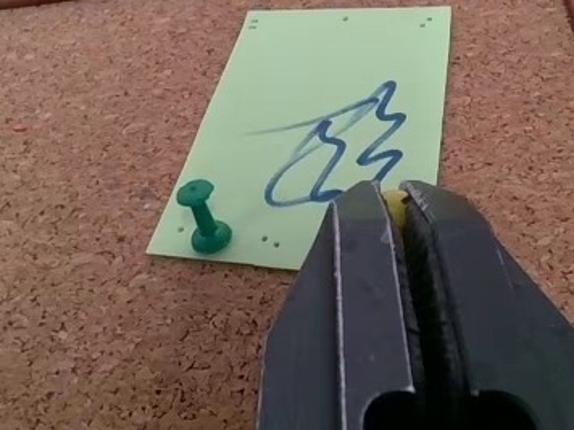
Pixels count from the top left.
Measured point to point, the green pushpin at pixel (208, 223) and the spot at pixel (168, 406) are 0.034 metres apart.
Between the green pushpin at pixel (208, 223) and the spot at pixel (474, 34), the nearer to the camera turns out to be the green pushpin at pixel (208, 223).
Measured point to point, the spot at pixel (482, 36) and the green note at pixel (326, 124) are 0.046 metres apart.
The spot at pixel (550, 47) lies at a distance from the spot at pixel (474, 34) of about 0.018 metres.
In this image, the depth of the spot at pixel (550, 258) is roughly 0.111 metres.
